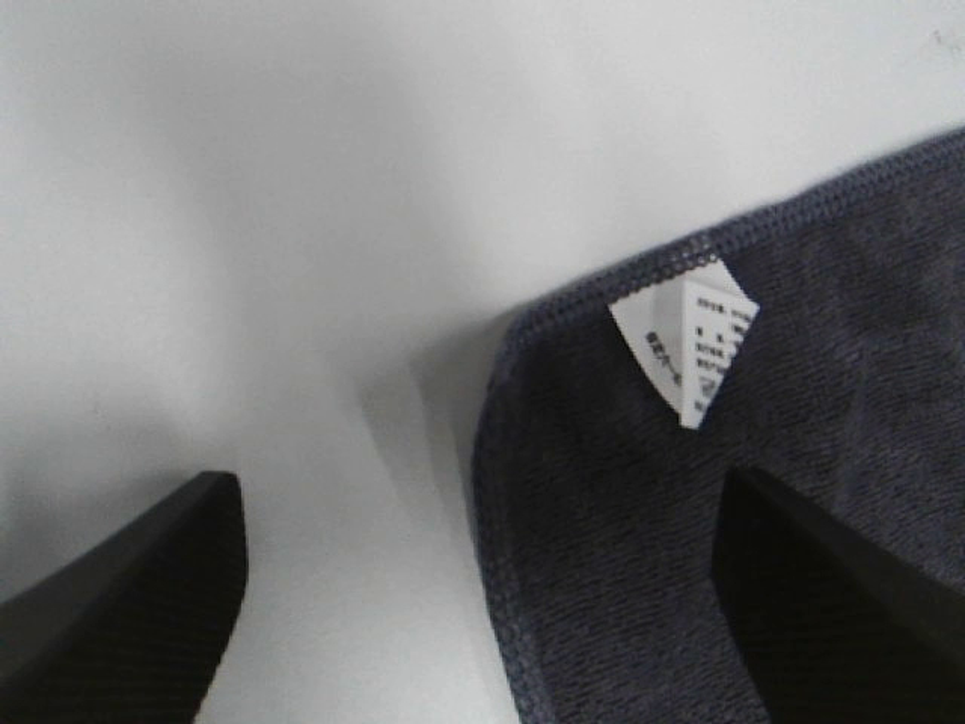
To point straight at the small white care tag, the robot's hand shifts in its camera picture up.
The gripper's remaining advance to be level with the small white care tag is 3.6cm.
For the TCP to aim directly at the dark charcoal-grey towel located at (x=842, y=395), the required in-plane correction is 7.6cm right and 0.4cm up.
